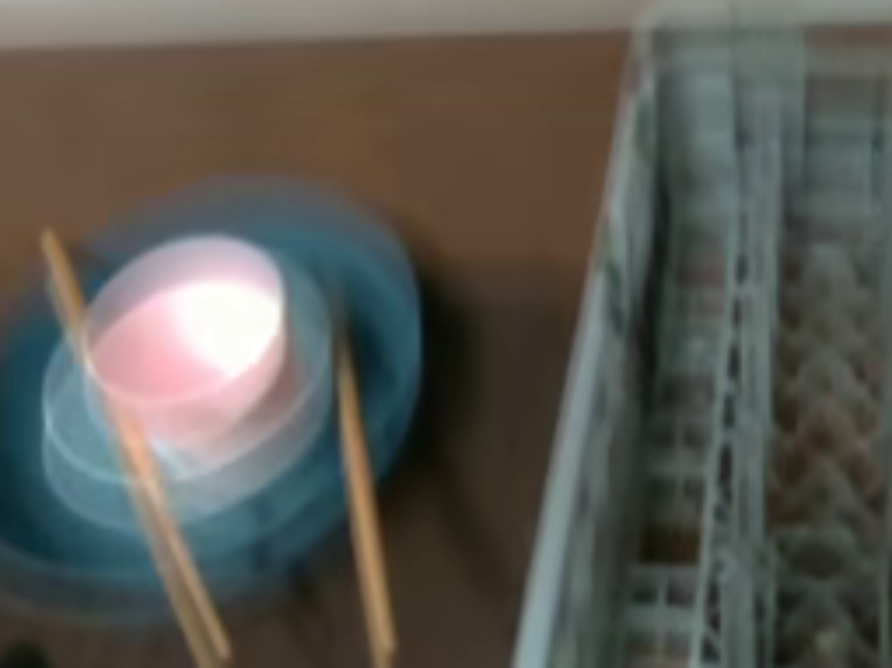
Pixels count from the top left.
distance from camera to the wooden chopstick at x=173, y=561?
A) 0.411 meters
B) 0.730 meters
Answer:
A
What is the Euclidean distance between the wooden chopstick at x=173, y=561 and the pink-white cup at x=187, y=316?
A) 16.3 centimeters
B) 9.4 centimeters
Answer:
B
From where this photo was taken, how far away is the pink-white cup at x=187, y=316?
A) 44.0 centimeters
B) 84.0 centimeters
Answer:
A
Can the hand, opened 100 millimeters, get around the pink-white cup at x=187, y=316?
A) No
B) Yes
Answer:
B
